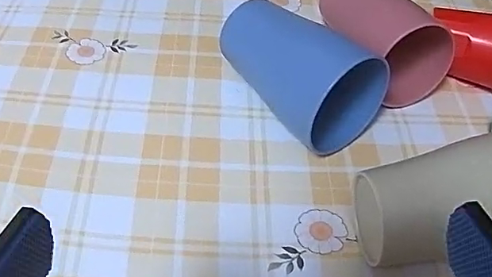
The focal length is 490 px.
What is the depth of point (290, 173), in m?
0.302
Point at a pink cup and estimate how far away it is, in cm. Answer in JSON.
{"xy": [384, 22], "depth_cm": 32.8}
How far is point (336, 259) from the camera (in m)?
0.260
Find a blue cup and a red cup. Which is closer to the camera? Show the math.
Blue cup: at (322, 86), depth ≈ 27.1 cm
Red cup: at (481, 36), depth ≈ 34.9 cm
Compare the depths: 27.1 < 34.9
Closer: blue cup
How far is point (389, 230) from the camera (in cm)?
22.4
